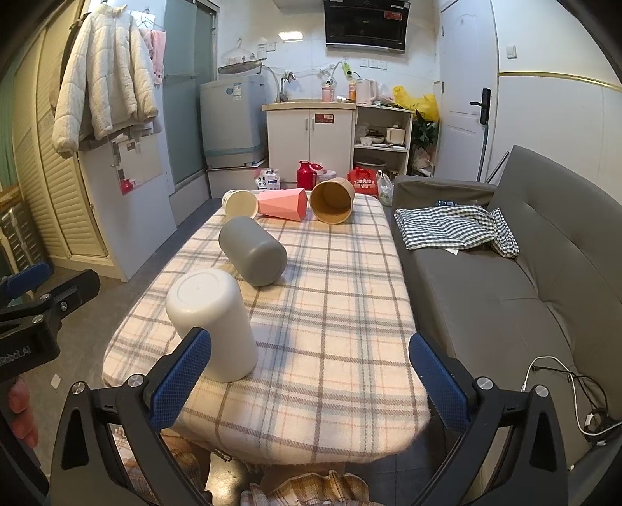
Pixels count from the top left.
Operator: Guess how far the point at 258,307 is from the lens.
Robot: Approximately 11.9 inches.
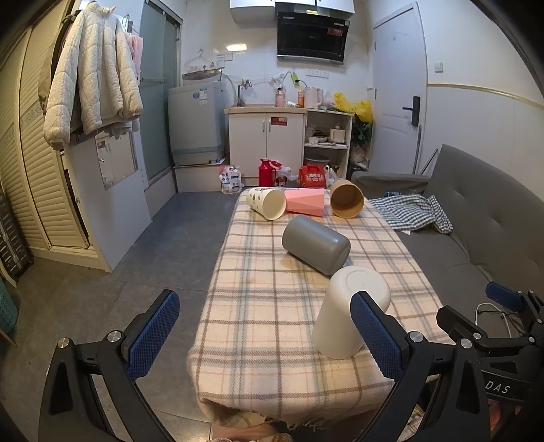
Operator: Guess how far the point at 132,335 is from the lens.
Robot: Approximately 2.5 inches.
